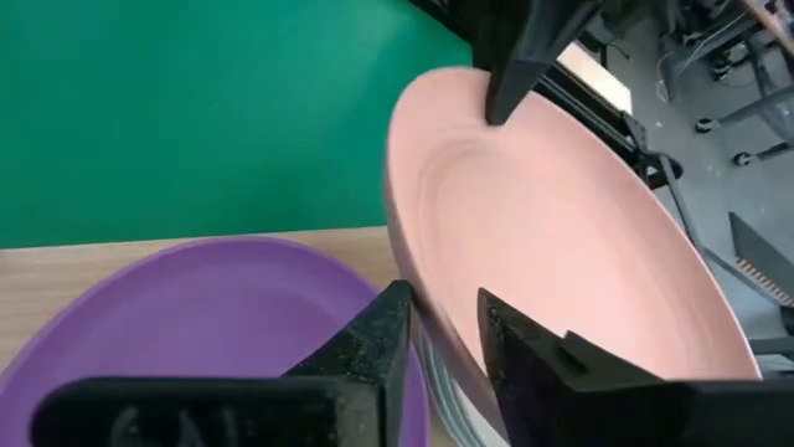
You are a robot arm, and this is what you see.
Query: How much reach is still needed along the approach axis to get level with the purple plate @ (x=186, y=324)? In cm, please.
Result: About 8.5 cm
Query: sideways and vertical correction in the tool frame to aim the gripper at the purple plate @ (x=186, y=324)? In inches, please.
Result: Left: 4.9 in, down: 2.7 in
